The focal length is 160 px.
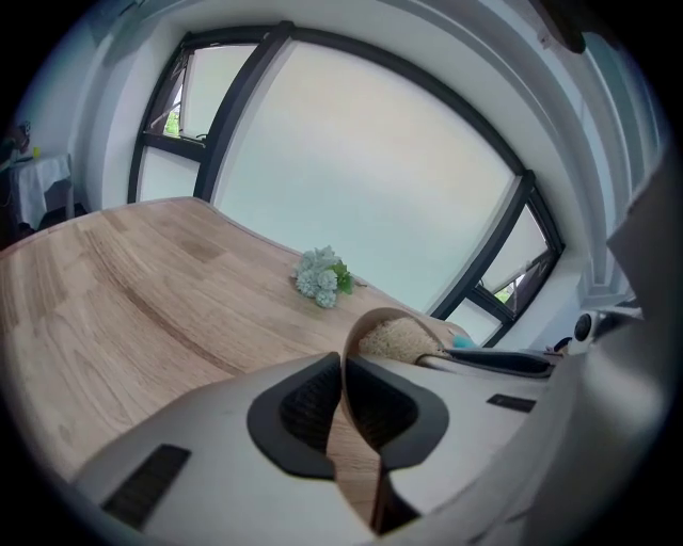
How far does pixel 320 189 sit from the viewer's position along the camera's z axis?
2.426ft

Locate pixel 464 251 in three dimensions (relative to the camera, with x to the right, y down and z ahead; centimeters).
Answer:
(77.0, -11.7, 85.0)

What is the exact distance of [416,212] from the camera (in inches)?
30.48

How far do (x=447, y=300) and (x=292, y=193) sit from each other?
1106 millimetres

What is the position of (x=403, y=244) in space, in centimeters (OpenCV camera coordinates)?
(35.0, -13.9, 84.8)

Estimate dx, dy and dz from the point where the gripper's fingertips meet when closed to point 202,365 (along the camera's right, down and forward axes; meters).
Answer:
(-0.166, 0.056, 0.023)

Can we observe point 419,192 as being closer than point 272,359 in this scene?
No

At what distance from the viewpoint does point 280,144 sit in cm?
64.6

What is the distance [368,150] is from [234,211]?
783 mm

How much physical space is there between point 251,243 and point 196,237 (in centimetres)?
14.1

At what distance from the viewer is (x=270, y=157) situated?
0.672 metres

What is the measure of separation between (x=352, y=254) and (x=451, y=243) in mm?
598

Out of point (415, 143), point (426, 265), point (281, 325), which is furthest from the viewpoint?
point (426, 265)

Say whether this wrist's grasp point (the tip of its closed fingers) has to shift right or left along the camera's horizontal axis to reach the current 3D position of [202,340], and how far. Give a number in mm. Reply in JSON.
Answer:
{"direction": "left", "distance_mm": 182}

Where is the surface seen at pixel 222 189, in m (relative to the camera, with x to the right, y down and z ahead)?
(-0.664, -0.455, 0.730)

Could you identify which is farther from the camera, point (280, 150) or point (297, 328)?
point (280, 150)

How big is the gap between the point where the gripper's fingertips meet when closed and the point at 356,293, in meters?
0.357

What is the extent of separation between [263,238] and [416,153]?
805mm

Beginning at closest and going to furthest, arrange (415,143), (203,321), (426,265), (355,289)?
(203,321) → (355,289) → (415,143) → (426,265)

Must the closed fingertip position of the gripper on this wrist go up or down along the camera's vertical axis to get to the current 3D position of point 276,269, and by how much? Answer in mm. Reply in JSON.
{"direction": "up", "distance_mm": 55}

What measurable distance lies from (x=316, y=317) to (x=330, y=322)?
3.0cm

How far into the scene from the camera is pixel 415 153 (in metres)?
0.650

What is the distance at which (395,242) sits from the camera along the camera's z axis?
844 mm

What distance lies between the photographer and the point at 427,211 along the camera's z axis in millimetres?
768

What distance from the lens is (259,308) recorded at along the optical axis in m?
0.250

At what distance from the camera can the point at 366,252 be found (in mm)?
871

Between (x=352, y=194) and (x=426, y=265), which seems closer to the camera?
(x=352, y=194)
